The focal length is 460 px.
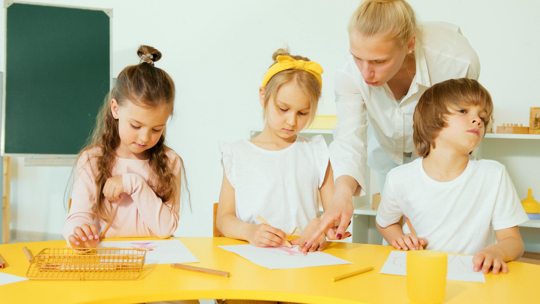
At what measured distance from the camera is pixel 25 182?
429 cm

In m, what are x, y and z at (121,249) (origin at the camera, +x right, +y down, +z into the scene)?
(-0.34, 0.22, 1.04)

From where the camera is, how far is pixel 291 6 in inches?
129

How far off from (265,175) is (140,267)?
2.18ft

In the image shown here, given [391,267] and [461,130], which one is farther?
[461,130]

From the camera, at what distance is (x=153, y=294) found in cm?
79

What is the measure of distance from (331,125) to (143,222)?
1.50 m

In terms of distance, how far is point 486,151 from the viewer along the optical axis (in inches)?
107

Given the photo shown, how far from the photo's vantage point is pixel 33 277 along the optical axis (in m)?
0.85

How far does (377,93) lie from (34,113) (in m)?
2.11

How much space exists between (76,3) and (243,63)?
170 cm

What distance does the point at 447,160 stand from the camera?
1321 millimetres

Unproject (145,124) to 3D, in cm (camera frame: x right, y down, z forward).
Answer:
(-39, -9, 142)

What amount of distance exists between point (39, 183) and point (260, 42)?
249 cm

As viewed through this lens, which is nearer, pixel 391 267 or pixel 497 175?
pixel 391 267

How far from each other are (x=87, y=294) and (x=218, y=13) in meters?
3.08

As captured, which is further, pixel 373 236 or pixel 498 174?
pixel 373 236

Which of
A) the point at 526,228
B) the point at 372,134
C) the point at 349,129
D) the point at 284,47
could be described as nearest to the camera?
the point at 349,129

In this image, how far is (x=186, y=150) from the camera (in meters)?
3.70

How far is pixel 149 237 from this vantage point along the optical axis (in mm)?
1295

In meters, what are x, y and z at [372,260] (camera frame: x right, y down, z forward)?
(0.23, 0.24, 1.03)

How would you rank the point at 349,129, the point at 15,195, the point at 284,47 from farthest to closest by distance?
the point at 15,195
the point at 284,47
the point at 349,129

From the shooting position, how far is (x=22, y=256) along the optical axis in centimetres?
101
